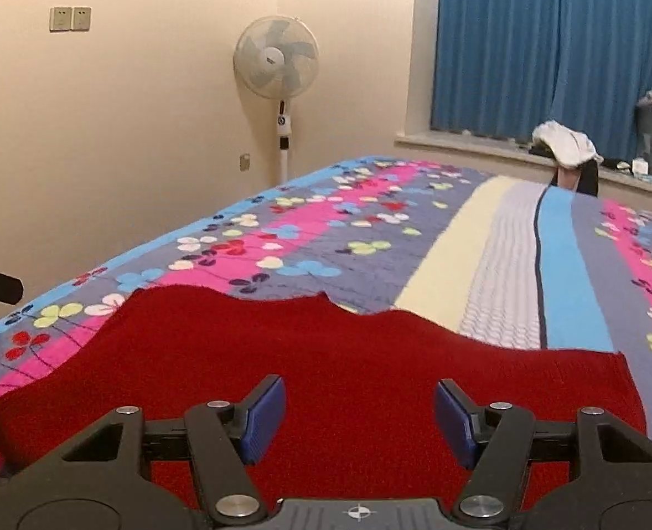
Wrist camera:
the spot at pixel (274, 134) depth from viewpoint:
225 cm
the spot at pixel (485, 202) / the spot at pixel (381, 121) distance:
117 cm
viewer distance to the spot at pixel (513, 144):
231 cm
Distance (the spot at pixel (513, 144), the spot at pixel (525, 145)):
8 cm
